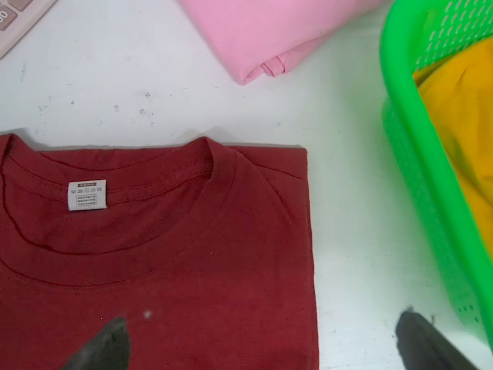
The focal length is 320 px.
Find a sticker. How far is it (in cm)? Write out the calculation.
Location: (86, 193)
Edges: (67, 196), (105, 194)
Size in the image = √((105 - 67)² + (196 - 194)²) = 38 px
True size ≈ 2.7 cm
Depth = focal length · true size / size in the image = 320 · 2.7 / 38 = 22.7 cm
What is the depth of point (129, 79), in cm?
26.9
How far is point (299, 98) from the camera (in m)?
0.270
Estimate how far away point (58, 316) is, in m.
0.214
